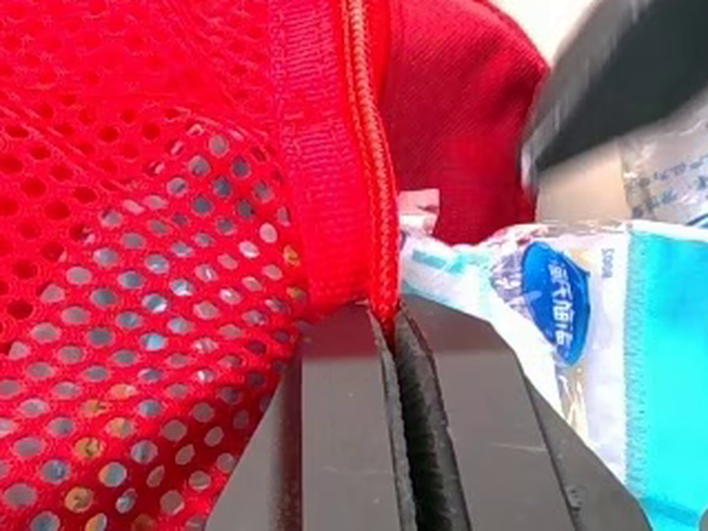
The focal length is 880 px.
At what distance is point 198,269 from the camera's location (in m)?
0.109

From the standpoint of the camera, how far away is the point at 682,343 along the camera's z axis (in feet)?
0.385

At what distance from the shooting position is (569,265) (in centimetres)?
11.9

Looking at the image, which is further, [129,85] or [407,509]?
[129,85]

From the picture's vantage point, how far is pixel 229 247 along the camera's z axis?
0.364 feet

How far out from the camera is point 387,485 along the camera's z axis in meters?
0.065

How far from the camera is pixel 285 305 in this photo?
0.107 metres

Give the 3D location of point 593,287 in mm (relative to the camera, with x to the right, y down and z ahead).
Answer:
(32, 3, 119)

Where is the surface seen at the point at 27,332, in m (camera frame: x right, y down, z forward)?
(-0.038, 0.008, 0.100)

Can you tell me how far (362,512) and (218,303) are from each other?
0.048m

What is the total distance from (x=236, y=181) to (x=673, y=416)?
65mm

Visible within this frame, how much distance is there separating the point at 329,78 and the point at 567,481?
0.062m

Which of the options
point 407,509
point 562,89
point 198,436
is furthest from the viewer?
point 562,89

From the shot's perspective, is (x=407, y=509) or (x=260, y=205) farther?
(x=260, y=205)

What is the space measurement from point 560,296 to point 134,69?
6.7 cm

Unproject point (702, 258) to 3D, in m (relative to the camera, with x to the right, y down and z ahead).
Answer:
(0.047, -0.001, 0.121)

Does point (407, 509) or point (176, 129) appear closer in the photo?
point (407, 509)

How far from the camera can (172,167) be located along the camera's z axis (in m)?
0.115

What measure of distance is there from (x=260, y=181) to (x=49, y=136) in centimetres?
2.9

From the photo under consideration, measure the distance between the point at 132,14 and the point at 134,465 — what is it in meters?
0.069

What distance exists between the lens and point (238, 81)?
0.124 meters

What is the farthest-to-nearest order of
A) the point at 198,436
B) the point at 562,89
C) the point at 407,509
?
the point at 562,89 → the point at 198,436 → the point at 407,509

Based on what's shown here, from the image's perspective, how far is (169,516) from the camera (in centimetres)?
9.3
